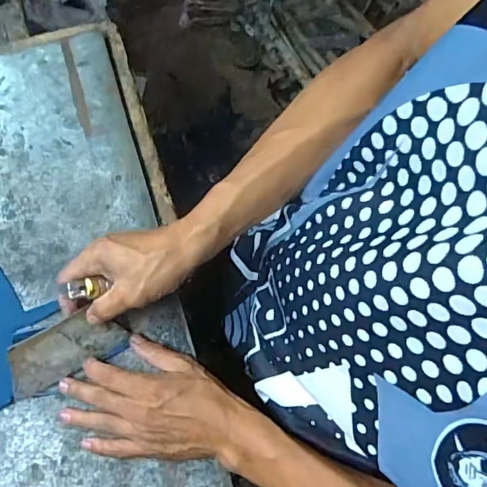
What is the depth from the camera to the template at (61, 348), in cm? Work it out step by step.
Edges: (12, 394), (128, 331)
Physical span parallel to the image plane ≈ 12.3 cm
Span in pixels = √((128 − 12)² + (394 − 331)²) = 132 px
Focal length ≈ 480 px
Distance = focal length × physical span / span in pixels = 480 × 12.3 / 132 = 44.7 cm
